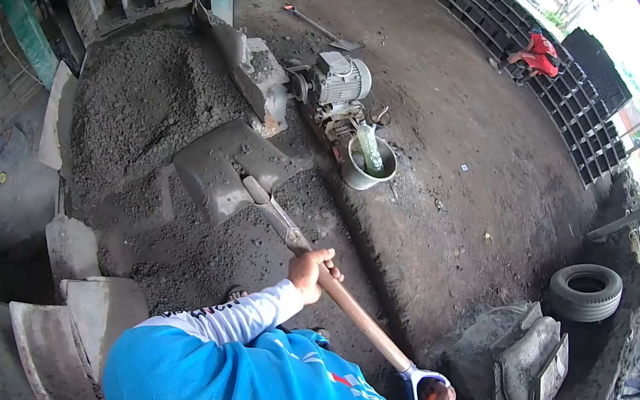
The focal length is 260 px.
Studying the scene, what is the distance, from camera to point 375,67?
76.09 inches

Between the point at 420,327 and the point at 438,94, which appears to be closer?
the point at 420,327

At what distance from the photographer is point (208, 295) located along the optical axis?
3.948 feet

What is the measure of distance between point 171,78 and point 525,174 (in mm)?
2636

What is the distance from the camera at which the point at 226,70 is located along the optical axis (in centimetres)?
63.5

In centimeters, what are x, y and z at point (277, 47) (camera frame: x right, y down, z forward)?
(-33.2, -121.4, 177.7)

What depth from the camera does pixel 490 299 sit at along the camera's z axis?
1277 mm

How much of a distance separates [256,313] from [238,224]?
41.66 inches

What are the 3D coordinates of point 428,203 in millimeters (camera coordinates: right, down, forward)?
(667, 17, 1485)

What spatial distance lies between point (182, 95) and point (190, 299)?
3.448 ft

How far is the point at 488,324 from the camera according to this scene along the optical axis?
3.655 feet

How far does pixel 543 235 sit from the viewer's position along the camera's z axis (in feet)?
5.228

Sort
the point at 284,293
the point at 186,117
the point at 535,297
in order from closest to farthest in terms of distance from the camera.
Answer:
the point at 284,293 < the point at 186,117 < the point at 535,297

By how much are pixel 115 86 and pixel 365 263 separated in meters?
1.414

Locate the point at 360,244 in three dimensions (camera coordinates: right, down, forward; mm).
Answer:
(221, 244, 1394)

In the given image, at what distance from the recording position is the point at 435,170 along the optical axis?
5.249ft

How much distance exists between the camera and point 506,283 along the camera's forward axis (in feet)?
4.458

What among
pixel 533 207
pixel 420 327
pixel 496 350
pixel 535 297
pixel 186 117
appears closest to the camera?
pixel 186 117

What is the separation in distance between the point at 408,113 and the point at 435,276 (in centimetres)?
118.6

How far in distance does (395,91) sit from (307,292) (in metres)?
1.865

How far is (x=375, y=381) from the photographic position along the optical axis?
1.197 metres

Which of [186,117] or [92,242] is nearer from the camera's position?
[186,117]

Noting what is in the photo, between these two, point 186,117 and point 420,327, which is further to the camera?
point 420,327
